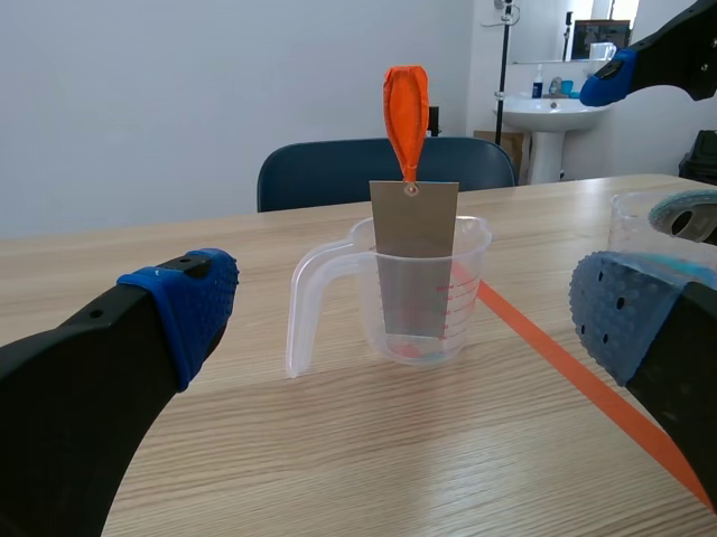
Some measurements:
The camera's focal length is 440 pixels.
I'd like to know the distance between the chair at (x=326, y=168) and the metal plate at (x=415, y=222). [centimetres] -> 53.5
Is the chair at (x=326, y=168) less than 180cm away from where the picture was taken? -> yes
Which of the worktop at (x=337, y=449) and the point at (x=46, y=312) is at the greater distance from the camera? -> point at (x=46, y=312)
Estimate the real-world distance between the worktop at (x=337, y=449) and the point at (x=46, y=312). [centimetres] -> 30.6
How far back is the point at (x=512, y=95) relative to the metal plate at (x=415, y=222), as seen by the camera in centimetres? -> 219.8
